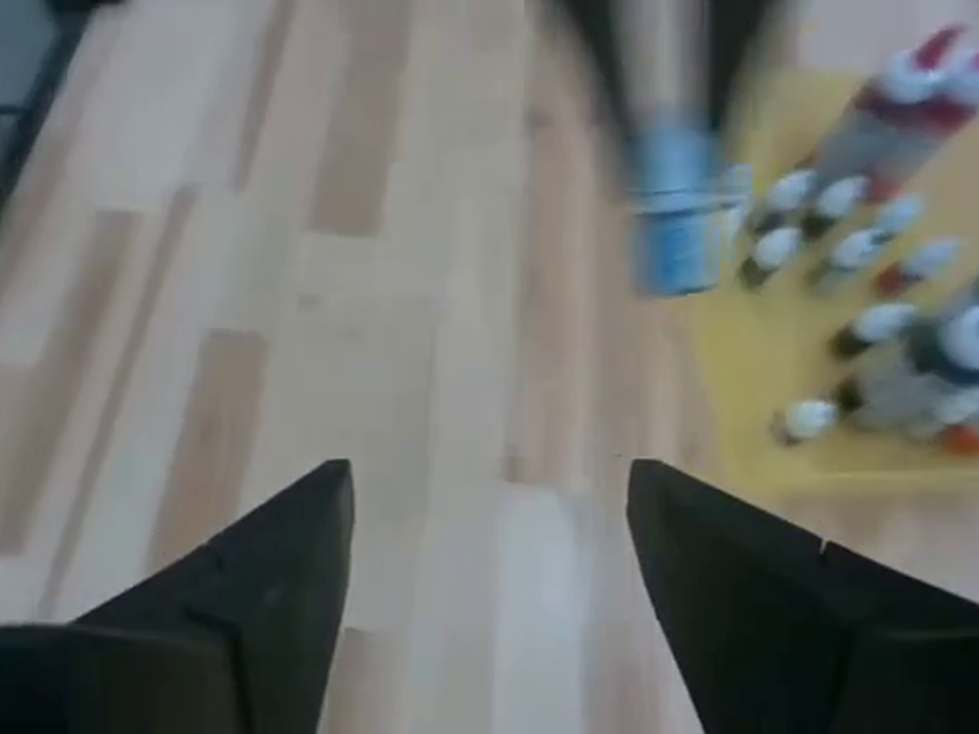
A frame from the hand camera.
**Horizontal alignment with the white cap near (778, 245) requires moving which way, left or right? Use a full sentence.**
From the hand's current position, the white cap near (778, 245) is to the right.

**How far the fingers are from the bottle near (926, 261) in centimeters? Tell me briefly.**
Distance from the fingertips to the bottle near (926, 261): 40.3 cm.

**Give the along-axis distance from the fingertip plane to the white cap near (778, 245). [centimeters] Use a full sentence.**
The forward offset of the white cap near (778, 245) from the gripper's fingertips along the gripper's axis is 28.7 cm.

